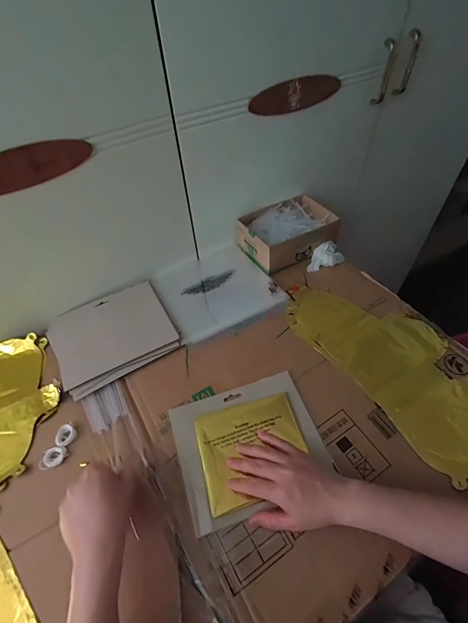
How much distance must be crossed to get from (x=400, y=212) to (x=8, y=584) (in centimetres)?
123.4

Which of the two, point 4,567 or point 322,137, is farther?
point 322,137

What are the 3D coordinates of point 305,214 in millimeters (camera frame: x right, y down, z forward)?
(158, -215, 696)

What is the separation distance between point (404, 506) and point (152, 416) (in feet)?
1.116

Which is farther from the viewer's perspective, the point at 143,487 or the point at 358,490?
the point at 143,487

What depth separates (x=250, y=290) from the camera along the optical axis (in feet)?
2.061

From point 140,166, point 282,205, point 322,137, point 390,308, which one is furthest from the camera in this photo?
point 322,137

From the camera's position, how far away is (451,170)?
927 millimetres

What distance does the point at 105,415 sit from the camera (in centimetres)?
47.2

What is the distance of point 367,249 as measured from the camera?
1.244 metres

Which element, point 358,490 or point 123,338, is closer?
point 358,490

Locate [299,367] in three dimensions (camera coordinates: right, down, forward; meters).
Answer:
(0.106, 0.090, 0.513)

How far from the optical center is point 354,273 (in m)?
0.646

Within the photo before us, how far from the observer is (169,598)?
34.6cm

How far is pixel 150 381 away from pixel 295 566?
310 millimetres

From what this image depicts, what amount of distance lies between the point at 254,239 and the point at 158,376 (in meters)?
0.326

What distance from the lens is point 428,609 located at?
46.4 centimetres

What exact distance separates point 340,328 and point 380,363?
8.7cm

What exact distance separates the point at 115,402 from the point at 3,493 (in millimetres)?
169

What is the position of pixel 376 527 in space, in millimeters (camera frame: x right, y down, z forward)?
(159, 241, 353)

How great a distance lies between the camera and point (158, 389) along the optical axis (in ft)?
1.642

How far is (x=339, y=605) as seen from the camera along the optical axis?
1.116 ft

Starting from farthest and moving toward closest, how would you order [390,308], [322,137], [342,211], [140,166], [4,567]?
[342,211]
[322,137]
[140,166]
[390,308]
[4,567]
